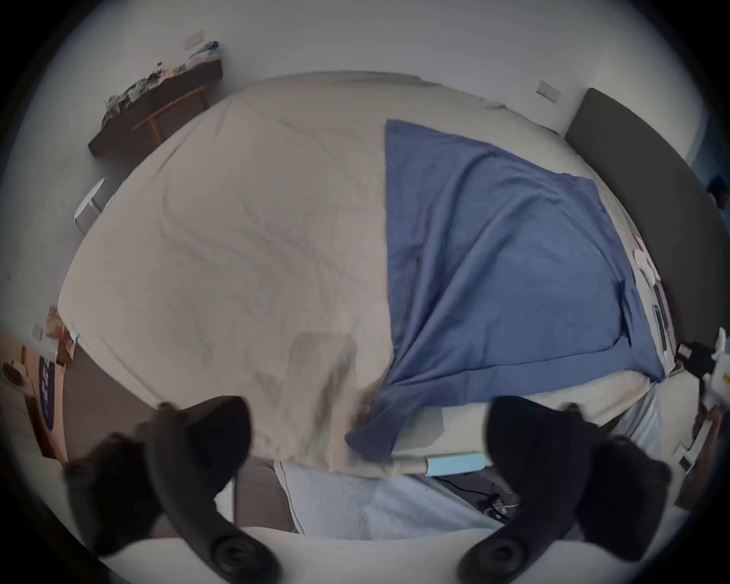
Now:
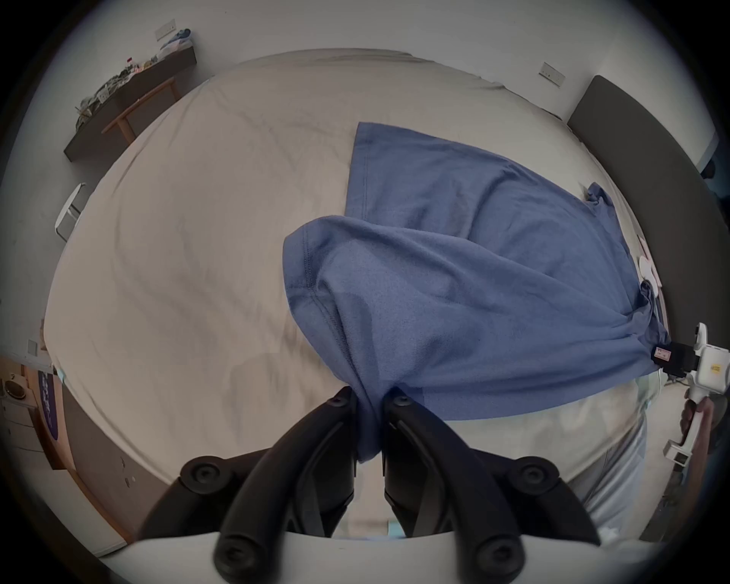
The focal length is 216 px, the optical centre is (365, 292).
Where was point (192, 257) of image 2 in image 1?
[251, 237]
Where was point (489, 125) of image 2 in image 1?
[494, 141]
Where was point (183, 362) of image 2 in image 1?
[237, 324]
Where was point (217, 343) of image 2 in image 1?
[277, 304]
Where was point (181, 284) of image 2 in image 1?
[239, 258]
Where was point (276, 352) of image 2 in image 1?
[336, 309]
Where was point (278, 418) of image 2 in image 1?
[337, 369]
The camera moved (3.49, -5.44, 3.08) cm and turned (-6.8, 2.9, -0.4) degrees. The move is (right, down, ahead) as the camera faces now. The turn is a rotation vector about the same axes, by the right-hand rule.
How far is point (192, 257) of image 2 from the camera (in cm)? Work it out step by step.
In image 1: (251, 237)
Lens distortion: too large to triangulate
Depth ≈ 17.2 cm
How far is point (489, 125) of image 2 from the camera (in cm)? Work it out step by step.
In image 1: (494, 141)
Lens distortion: too large to triangulate
Depth ≈ 33.5 cm
